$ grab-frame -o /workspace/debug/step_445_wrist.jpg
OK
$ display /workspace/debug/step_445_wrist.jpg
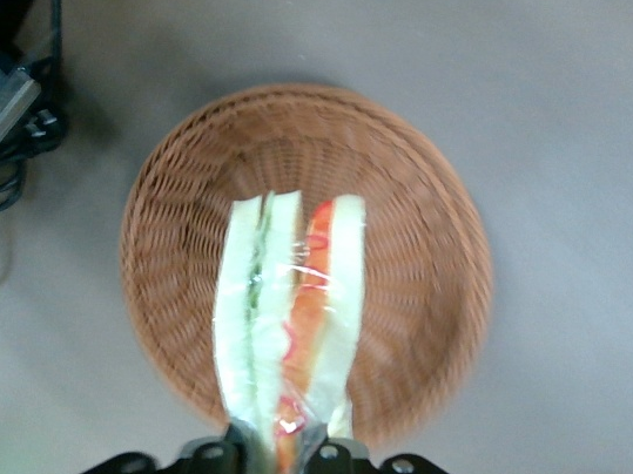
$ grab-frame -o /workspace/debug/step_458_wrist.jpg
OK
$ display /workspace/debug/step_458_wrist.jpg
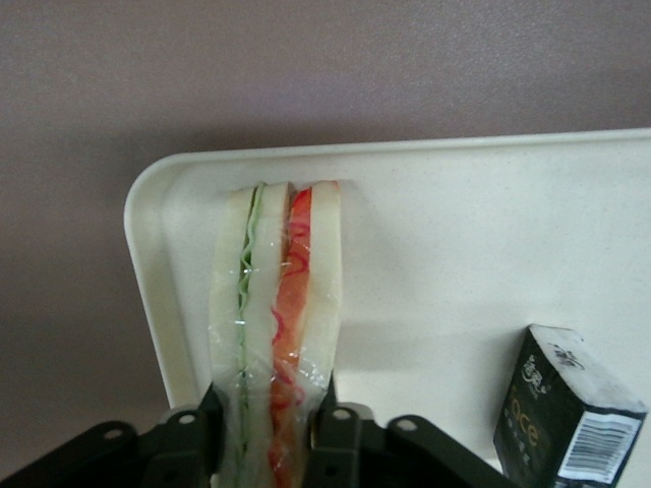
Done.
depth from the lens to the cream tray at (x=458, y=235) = 17.4 cm
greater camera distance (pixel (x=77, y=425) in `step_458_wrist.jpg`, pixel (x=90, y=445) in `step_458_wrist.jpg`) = pixel (x=77, y=425) in `step_458_wrist.jpg`
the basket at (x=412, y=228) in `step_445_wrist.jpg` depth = 35.8 cm
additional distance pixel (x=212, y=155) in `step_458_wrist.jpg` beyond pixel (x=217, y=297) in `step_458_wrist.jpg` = 2.5 cm
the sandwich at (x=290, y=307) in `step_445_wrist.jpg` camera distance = 13.9 cm
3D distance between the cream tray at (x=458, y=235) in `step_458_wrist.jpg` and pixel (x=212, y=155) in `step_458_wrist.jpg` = 11.1 cm
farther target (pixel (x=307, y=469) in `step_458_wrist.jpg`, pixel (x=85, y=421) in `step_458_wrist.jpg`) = pixel (x=85, y=421) in `step_458_wrist.jpg`
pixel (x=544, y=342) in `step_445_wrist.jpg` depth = 36.0 cm
